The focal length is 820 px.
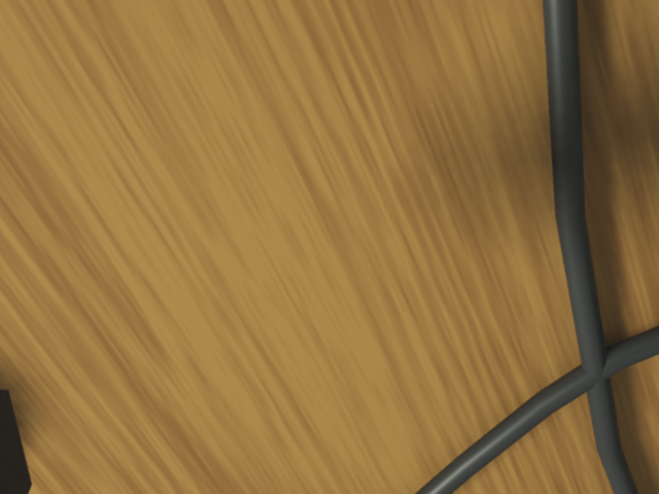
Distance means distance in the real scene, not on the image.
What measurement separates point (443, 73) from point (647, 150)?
4.2 cm

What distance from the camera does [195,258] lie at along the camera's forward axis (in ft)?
0.533

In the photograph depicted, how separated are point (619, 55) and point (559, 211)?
0.030 metres

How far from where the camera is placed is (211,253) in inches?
6.38

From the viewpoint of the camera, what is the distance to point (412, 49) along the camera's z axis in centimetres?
14.2

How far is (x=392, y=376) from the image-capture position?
0.178 m

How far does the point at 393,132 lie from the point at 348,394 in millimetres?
62

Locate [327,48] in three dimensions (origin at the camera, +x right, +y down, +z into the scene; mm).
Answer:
(0, -34, 142)

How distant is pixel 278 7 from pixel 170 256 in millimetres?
53

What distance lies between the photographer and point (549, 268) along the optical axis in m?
0.165

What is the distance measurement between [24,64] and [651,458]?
159mm

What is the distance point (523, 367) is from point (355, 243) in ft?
0.159

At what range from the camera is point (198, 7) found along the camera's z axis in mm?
138

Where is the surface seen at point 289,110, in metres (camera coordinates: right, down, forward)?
(-0.007, -0.024, 0.147)

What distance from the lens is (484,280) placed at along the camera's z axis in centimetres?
16.6

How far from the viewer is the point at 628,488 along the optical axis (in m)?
0.189

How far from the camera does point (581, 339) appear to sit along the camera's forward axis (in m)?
0.169

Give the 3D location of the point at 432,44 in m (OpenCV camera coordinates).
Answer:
(0.018, -0.035, 0.142)
